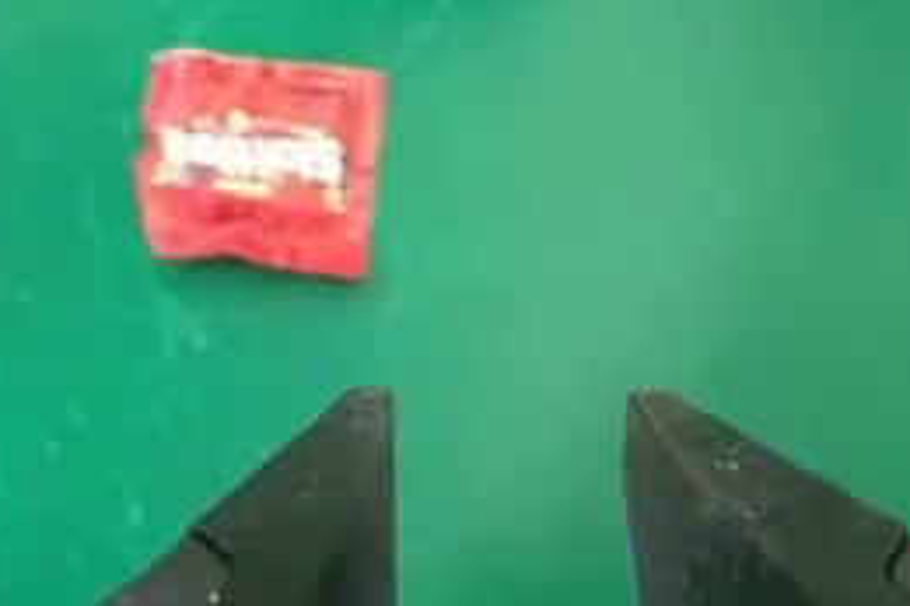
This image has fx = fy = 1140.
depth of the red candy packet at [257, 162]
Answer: That's 37.5 cm.
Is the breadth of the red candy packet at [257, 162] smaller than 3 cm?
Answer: No.
